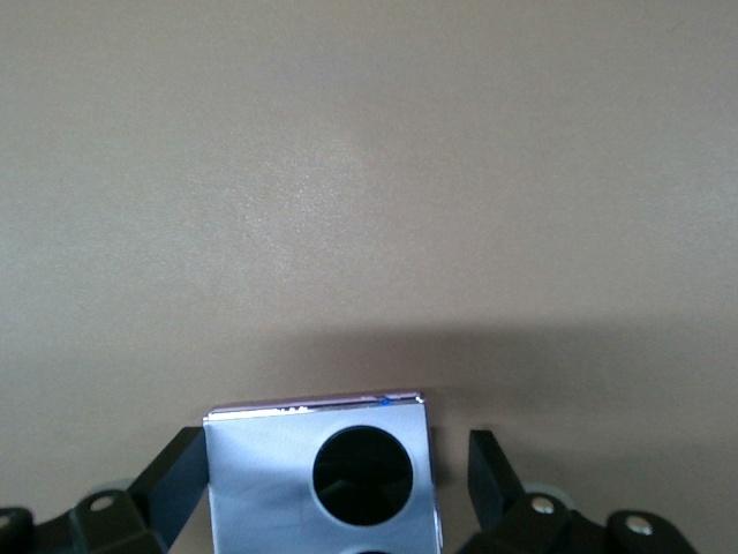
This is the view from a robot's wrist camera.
Query: dist the spot at [635, 97] to the squarish lavender-white phone at [324, 473], in centimetres? A rough figure will do. Return JSON.
Result: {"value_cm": 17}
Query: dist the spot at [307, 34] to the spot at [411, 537], in centimetres? A rough figure will do. Return JSON.
Result: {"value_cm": 18}
Query: dist the spot at [539, 483] to the spot at [160, 70], in centimetres? A rough figure will do. Return JSON.
Result: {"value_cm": 21}
